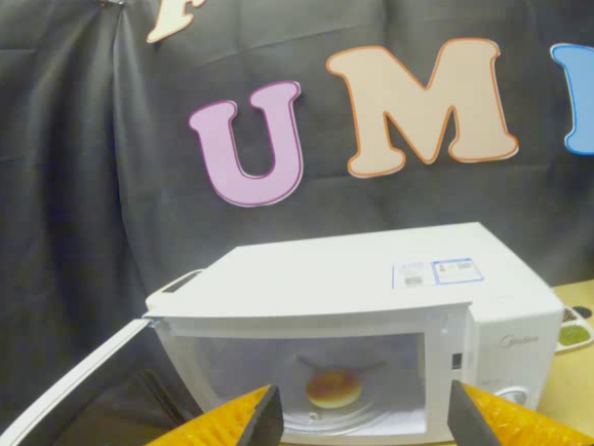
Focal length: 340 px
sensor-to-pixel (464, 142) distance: 57.5cm
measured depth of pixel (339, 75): 60.9cm
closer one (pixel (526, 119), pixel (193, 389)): Pixel (193, 389)
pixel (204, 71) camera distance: 66.6cm
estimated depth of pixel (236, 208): 70.5cm
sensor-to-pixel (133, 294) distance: 79.3cm
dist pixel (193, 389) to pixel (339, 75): 65.4cm
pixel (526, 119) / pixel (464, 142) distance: 15.7cm
